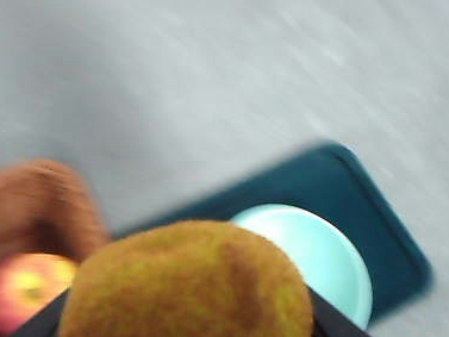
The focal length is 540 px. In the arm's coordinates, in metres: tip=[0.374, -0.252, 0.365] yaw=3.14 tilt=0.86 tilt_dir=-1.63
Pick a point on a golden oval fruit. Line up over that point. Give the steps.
Golden oval fruit: pixel (178, 289)
Going straight down, the gripper lands at: (190, 300)
Offset right in the picture ≈ -0.004 m
Offset up in the picture ≈ -0.007 m, ignoring height (the point only appears above the landing spot because of the viewpoint)
Picture right, in the arm's axes = (cos(yaw), sin(yaw)) = (cos(3.14), sin(3.14)) = (-1.000, 0.002)
Picture up, in the arm's axes = (-sin(yaw), cos(yaw)) = (-0.002, -1.000)
Move = offset right · picture right + offset up · picture up = -0.004 · (-1.000, 0.002) + (-0.007) · (-0.002, -1.000) = (0.004, 0.007) m
Target = tip + move = (0.374, -0.252) + (0.004, 0.007) = (0.378, -0.245) m
Length of the move = √(0.004² + 0.007²) = 0.008 m
Lined up to begin with (within 0.02 m)? 0.008 < 0.02, so yes
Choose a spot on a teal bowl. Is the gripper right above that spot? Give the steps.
Teal bowl: pixel (322, 254)
Going straight down, the gripper lands at: (190, 300)
Offset right in the picture ≈ 0.131 m
Offset up in the picture ≈ 0.123 m
Picture right, in the arm's axes = (cos(yaw), sin(yaw)) = (cos(3.14), sin(3.14)) = (-1.000, 0.002)
Picture up, in the arm's axes = (-sin(yaw), cos(yaw)) = (-0.002, -1.000)
Move = offset right · picture right + offset up · picture up = 0.131 · (-1.000, 0.002) + 0.123 · (-0.002, -1.000) = (-0.131, -0.123) m
Target = tip + move = (0.374, -0.252) + (-0.131, -0.123) = (0.243, -0.375) m
Length of the move = √((-0.131)² + (-0.123)²) = 0.180 m
Lined up (within 0.02 m)? 0.180 ≥ 0.02, so no
